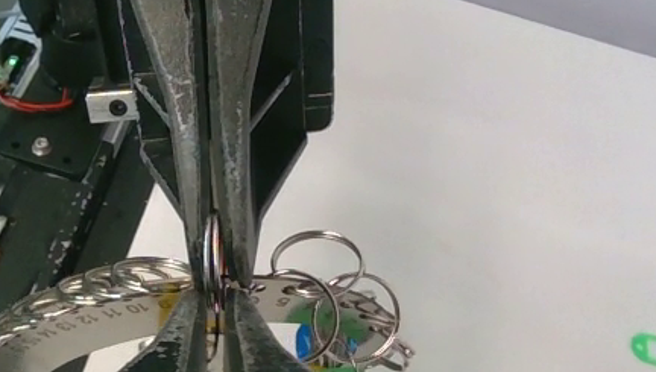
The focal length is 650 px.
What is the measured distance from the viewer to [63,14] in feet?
1.324

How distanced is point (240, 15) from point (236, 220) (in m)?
0.049

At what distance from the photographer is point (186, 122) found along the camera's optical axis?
0.148 meters

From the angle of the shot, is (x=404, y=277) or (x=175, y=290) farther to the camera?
(x=404, y=277)

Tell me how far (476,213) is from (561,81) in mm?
198

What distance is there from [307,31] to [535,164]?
441 millimetres

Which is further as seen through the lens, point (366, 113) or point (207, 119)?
point (366, 113)

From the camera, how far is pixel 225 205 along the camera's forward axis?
0.473 feet

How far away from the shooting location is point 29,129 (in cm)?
47.0

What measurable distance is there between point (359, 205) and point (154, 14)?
38.0cm

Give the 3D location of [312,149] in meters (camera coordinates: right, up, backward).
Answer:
(-0.015, 0.029, -0.543)

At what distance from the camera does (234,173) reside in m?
0.145

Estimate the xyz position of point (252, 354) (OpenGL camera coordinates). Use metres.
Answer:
(-0.012, -0.026, -0.101)

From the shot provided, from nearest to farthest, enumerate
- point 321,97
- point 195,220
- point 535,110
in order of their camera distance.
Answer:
point 195,220 < point 321,97 < point 535,110

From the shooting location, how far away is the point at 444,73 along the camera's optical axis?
2.083ft

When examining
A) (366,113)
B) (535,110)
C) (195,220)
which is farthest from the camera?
(535,110)

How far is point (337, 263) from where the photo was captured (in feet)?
1.602

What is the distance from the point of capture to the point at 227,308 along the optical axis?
0.128 metres

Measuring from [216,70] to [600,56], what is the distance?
0.638 metres

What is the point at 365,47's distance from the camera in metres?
0.628

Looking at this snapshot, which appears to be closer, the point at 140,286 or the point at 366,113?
the point at 140,286

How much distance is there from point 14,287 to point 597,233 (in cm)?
45.9

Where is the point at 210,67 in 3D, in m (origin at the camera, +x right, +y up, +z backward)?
(-0.028, 0.028, -0.154)
